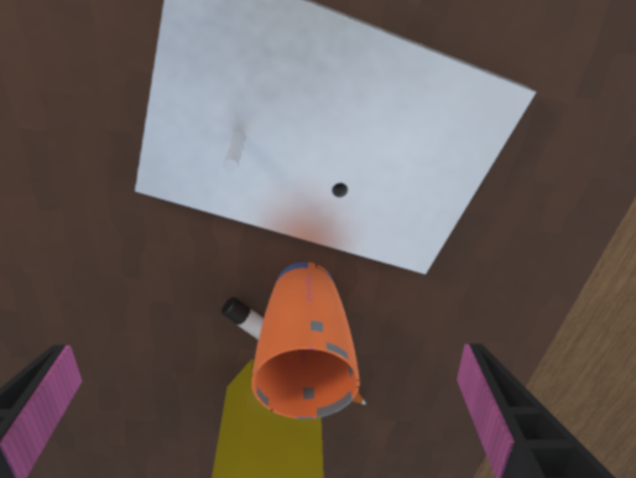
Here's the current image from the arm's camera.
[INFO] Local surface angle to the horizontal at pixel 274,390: 88°
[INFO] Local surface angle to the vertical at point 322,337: 1°
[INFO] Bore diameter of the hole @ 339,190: 0.9 centimetres
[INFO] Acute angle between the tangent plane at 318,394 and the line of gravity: 3°
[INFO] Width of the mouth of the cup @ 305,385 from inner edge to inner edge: 5.0 centimetres
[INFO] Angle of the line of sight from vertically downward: 33°
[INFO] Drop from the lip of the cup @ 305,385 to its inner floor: 7.7 centimetres
